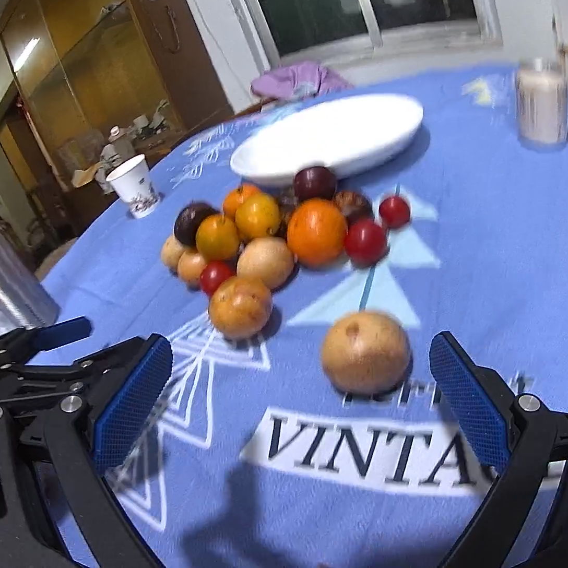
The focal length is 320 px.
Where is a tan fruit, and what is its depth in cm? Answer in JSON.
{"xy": [267, 260], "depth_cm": 23.4}
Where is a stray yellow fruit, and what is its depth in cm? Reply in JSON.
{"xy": [217, 239], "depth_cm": 25.0}
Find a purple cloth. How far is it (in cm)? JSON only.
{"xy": [307, 79], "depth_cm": 113.2}
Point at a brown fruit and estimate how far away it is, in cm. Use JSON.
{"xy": [365, 352], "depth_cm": 14.2}
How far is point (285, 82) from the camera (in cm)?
118.0
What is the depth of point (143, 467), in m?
0.146
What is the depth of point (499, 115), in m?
0.365
